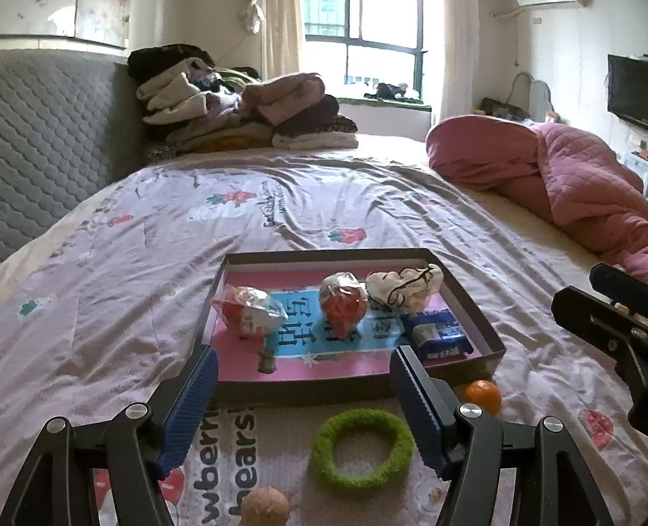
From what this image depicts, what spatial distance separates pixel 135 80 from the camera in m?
1.051

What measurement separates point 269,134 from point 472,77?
252.9 cm

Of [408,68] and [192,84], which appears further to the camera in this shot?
[408,68]

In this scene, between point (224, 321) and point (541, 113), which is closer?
point (224, 321)

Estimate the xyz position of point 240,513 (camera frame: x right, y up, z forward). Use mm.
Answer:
(-53, -167, 144)

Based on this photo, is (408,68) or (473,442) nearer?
(473,442)

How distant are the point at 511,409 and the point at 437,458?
23.8 centimetres

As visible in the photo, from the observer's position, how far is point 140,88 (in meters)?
1.055

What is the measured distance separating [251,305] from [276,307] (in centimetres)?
2.9

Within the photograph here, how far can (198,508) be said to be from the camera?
14.9cm

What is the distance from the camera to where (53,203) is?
0.589m

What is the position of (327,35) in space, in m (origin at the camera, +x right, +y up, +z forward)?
(0.083, 2.599, 2.751)

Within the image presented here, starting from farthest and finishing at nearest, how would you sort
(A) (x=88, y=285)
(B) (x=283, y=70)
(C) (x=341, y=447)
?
1. (B) (x=283, y=70)
2. (A) (x=88, y=285)
3. (C) (x=341, y=447)

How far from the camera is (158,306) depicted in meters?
0.339

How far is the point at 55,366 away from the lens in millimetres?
223

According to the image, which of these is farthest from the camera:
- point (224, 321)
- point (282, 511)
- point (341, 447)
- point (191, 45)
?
point (191, 45)

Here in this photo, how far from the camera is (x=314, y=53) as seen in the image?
285.3 cm

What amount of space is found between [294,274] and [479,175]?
28.23 inches

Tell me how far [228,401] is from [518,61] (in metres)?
3.785

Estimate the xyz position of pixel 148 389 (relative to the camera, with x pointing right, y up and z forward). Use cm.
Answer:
(-16.8, -12.2, 23.8)

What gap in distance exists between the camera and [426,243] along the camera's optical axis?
52.7 cm

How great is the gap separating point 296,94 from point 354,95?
77.43 inches

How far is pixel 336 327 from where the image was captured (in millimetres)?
306
